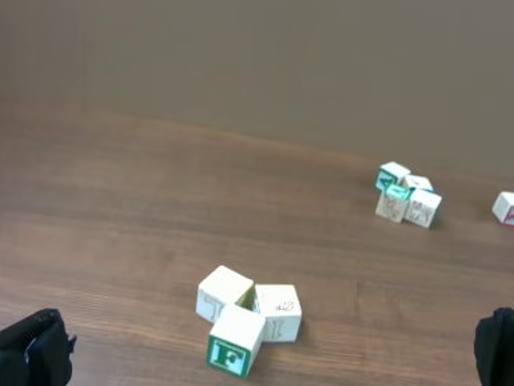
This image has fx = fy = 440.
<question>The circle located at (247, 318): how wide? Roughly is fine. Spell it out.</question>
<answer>Three centimetres.</answer>
